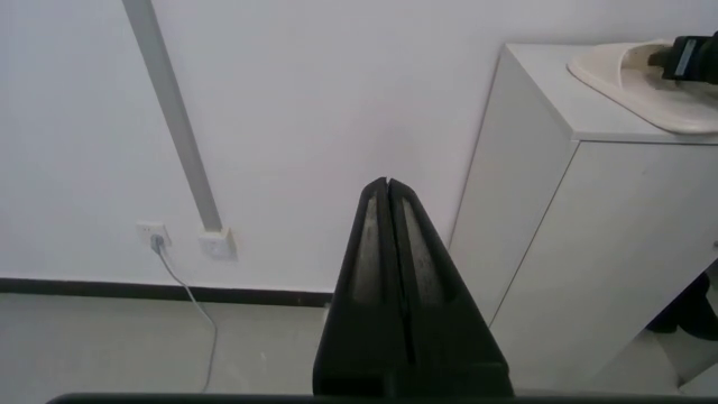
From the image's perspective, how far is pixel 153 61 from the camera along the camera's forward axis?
0.547 metres

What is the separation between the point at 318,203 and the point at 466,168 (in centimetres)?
29.0

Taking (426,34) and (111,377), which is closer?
(426,34)

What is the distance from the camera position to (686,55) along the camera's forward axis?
1.138ft

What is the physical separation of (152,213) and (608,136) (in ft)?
2.577

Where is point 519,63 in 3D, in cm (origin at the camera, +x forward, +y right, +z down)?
(46.3, 20.4, -18.0)

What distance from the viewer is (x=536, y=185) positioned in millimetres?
411

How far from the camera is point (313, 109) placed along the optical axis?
0.602m

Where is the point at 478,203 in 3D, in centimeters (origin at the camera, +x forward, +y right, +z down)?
(61.5, 20.0, -0.4)

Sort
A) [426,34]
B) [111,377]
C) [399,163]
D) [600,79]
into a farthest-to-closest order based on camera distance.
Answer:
[111,377]
[399,163]
[426,34]
[600,79]

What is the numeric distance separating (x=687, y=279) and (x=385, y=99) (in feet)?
1.597

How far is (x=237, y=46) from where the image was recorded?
1.779 feet

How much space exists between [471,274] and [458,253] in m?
0.088

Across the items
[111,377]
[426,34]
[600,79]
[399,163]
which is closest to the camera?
[600,79]

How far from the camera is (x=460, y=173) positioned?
0.677 metres

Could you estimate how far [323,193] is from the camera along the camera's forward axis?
718 mm

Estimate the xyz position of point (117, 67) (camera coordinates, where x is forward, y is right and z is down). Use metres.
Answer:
(0.563, -0.370, -0.212)

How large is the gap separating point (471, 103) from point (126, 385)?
917mm

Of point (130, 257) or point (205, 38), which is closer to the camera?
point (205, 38)

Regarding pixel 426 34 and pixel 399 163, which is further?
pixel 399 163

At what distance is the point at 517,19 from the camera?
1.695 ft

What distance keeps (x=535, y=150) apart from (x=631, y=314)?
332mm

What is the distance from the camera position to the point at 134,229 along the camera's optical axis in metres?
0.796
